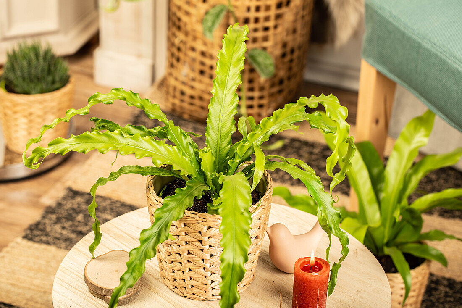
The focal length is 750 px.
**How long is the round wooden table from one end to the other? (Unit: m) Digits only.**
0.410

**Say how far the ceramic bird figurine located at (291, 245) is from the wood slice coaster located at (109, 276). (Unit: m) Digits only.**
0.231

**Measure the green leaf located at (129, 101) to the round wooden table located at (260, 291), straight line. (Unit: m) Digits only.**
0.285

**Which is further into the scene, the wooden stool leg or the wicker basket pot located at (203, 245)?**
wooden stool leg

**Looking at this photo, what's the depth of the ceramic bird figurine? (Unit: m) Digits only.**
0.959

